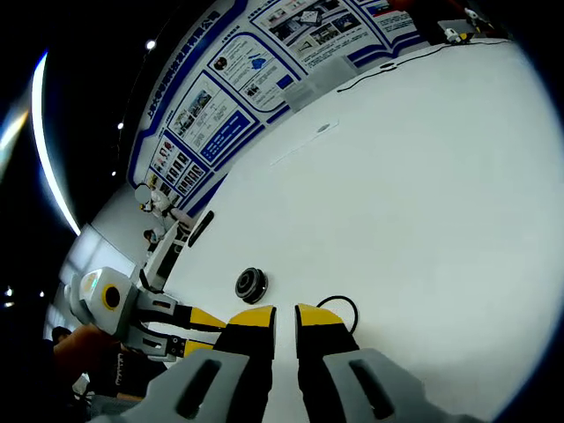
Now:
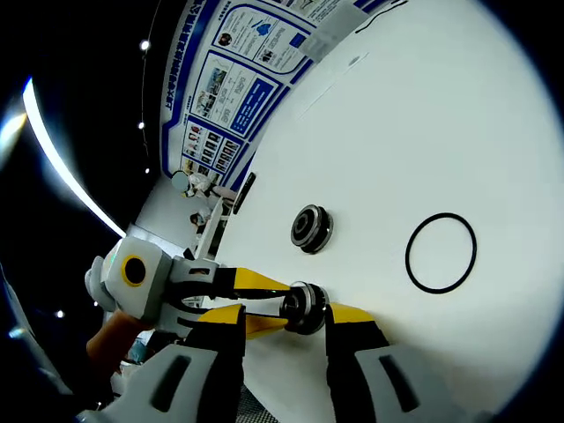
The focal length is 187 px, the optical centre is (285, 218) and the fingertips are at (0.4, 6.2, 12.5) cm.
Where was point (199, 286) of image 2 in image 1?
[161, 316]
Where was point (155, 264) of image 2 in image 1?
[126, 293]
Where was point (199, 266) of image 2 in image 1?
[161, 300]
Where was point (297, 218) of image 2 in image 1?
[241, 276]
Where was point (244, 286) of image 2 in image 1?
[198, 322]
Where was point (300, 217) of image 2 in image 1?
[244, 275]
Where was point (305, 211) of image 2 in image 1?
[247, 272]
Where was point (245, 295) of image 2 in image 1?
[197, 328]
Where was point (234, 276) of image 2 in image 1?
[190, 313]
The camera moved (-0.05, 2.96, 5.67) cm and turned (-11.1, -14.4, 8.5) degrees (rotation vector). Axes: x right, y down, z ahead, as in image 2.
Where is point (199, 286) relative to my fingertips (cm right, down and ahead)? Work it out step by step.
Same point in image 1: (161, 316)
Lens distortion: too large to triangulate
Estimated depth ≈ 15.1 cm
Right of the camera ≈ -7.9 cm
Down from the camera ≈ 6.3 cm
Offset = (right, down, depth) - fingertips = (-7.9, 6.3, 15.1) - (0.4, 6.2, 12.5) = (-8.3, 0.1, 2.6) cm
Between the fingers? no
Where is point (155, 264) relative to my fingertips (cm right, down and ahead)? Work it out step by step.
Same point in image 1: (126, 293)
Lens distortion: too large to triangulate
Estimated depth ≈ 13.2 cm
Right of the camera ≈ -11.4 cm
Down from the camera ≈ 4.0 cm
Offset = (right, down, depth) - fingertips = (-11.4, 4.0, 13.2) - (0.4, 6.2, 12.5) = (-11.8, -2.2, 0.7) cm
Between the fingers? no
